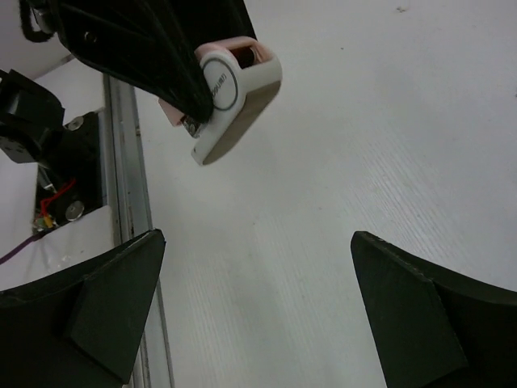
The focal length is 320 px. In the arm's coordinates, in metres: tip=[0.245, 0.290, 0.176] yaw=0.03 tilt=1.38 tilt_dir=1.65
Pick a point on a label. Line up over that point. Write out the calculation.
Label: pixel (221, 80)
Where the gripper would land: (308, 305)
Gap right in the image ≈ 0.000 m
Gap up in the image ≈ 0.048 m
Image right, in the arm's axes = (cos(yaw), sin(yaw)) = (cos(0.03), sin(0.03)) = (1.000, 0.030)
Image up, in the arm's axes = (-sin(yaw), cos(yaw)) = (-0.030, 1.000)
Move = gap right × image right + gap up × image up = 0.000 × (1.000, 0.030) + 0.048 × (-0.030, 1.000) = (-0.001, 0.048) m
Target = tip + move = (0.245, 0.290) + (-0.001, 0.048) = (0.244, 0.338) m
Distance to move = √((-0.001)² + 0.048²) = 0.048 m
Already lined up (within 0.02 m)? 0.048 ≥ 0.02, so no
